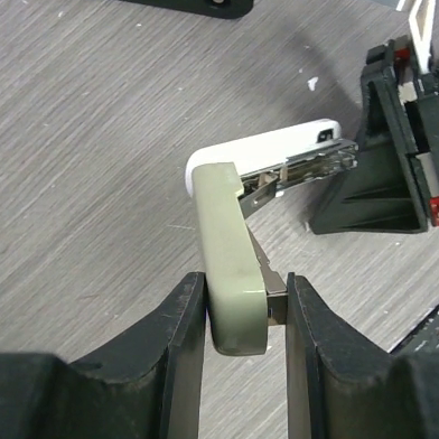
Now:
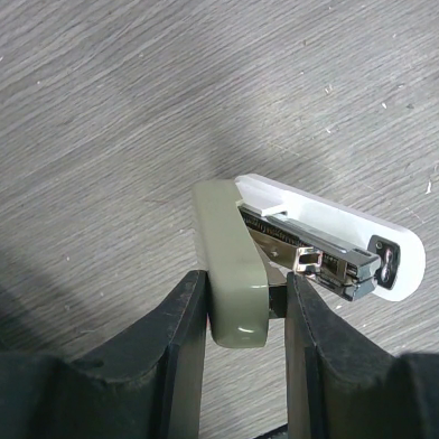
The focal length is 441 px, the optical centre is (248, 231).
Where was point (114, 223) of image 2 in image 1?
[58, 324]
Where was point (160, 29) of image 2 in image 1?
[64, 164]
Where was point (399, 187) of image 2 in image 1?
[283, 233]
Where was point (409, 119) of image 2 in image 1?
hidden
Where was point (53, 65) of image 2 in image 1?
out of view
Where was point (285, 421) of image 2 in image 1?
out of view
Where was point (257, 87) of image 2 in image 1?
[147, 187]
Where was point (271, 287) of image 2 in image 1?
moved
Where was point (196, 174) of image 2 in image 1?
[117, 265]
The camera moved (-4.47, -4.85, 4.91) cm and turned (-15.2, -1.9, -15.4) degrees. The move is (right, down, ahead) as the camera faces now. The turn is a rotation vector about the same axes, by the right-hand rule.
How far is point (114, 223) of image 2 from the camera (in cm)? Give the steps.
In image 1: (58, 324)
Lens distortion: small
With the camera's turn undone = (58, 324) rotated by (15.2, 1.9, 15.4) degrees = (74, 156)
Parallax in y = 156 - 223 = -67 px
Pixels from centre = 156 - 231 = -75 px
Depth = (focal length × move down - pixels from centre × move ahead) / parallax = (441 × (-4.85) - (-75) × 4.91) / (-67) = (-2138.85 - (-368.25)) / (-67) = -1770.6 / (-67) = 26.4 cm
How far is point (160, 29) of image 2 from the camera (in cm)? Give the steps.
In image 1: (64, 164)
Lens distortion: small
With the camera's turn undone = (64, 164) rotated by (15.2, 1.9, 15.4) degrees = (107, -11)
Parallax in x = 107 - 160 = -53 px
Pixels from centre = 107 - 248 = -141 px
Depth = (focal length × move right - pixels from centre × move ahead) / parallax = (441 × (-4.47) - (-141) × 4.91) / (-53) = (-1971.27 - (-692.31)) / (-53) = -1278.96 / (-53) = 24.1 cm
